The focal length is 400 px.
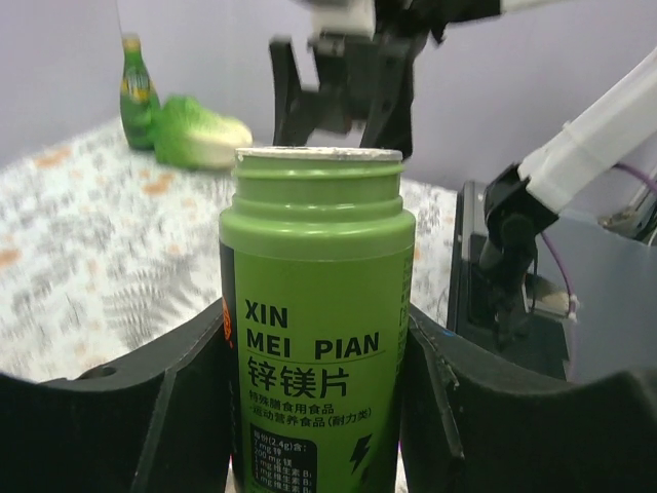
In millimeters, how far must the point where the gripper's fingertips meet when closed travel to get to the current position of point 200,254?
406

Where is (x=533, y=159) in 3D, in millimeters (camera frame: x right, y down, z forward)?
(240, -102, 451)

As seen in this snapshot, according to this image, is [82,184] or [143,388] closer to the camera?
[143,388]

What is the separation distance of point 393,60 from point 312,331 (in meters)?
0.281

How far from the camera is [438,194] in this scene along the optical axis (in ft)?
2.406

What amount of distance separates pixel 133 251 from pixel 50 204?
17.2 cm

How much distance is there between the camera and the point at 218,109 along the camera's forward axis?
2.762 feet

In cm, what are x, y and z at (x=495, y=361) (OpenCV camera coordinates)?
(3.6, 2.3, 8.3)

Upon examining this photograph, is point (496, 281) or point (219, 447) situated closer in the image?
point (219, 447)

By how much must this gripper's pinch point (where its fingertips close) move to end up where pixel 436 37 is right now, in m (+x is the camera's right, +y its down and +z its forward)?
(0.111, -0.218, 0.226)

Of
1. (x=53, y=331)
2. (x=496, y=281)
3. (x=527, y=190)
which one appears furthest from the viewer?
(x=496, y=281)

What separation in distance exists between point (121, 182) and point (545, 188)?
60.4cm

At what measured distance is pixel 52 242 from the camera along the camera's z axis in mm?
511

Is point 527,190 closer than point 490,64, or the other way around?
point 527,190

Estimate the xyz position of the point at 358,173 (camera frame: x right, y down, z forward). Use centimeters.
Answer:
(0.8, -1.5, 8.0)

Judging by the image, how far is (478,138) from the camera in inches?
28.69

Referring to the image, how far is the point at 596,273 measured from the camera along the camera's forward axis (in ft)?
1.953

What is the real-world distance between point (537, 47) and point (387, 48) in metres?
0.461

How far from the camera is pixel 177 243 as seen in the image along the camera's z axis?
0.537 m

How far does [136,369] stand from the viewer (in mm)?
75

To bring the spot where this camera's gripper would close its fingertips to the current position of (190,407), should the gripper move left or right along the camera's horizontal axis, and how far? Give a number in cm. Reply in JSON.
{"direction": "left", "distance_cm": 2.6}

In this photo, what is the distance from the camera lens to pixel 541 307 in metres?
0.518

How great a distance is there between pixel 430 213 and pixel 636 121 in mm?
327

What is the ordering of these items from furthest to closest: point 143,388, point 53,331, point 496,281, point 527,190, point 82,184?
point 82,184
point 496,281
point 527,190
point 53,331
point 143,388

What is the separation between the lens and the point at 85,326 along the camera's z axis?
414 millimetres

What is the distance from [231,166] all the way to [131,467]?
2.284ft

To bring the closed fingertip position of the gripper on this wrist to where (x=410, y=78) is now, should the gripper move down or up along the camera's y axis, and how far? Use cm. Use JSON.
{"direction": "up", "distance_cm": 15.5}
